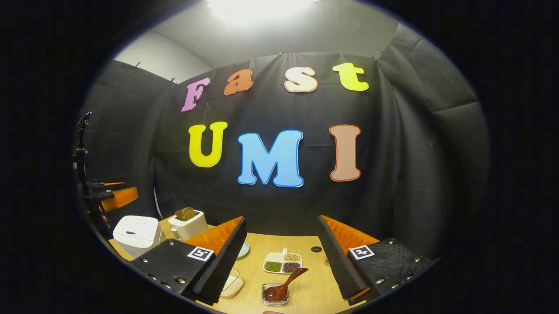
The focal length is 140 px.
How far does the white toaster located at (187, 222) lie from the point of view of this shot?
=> 49.6 centimeters
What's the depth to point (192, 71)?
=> 72.7 centimeters
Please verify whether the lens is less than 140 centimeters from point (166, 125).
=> yes
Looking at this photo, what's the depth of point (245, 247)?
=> 54.0 centimeters
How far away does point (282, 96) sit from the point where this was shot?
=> 67.8 centimeters
